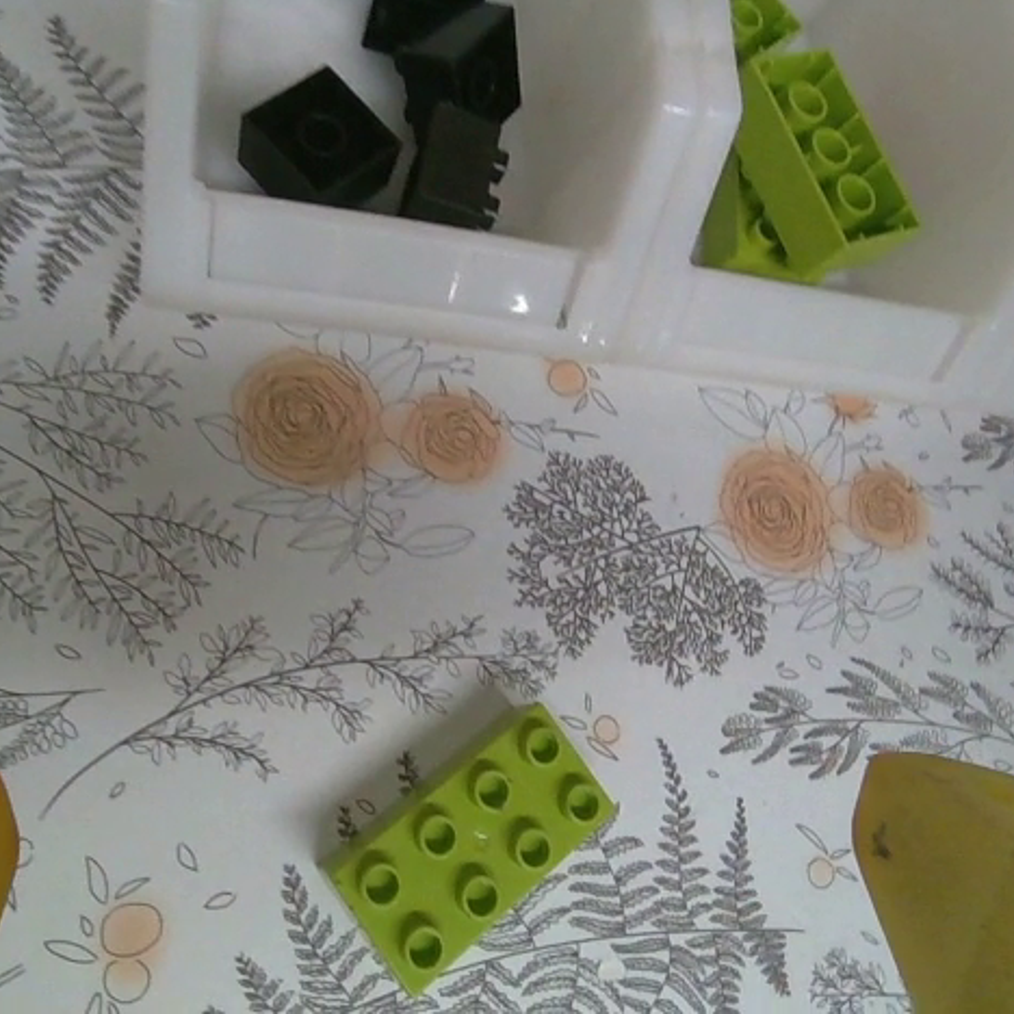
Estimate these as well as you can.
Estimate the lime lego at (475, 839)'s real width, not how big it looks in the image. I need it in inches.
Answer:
~1.3 in
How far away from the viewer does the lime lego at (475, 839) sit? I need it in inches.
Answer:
~7.5 in
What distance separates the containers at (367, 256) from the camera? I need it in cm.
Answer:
~20.2 cm
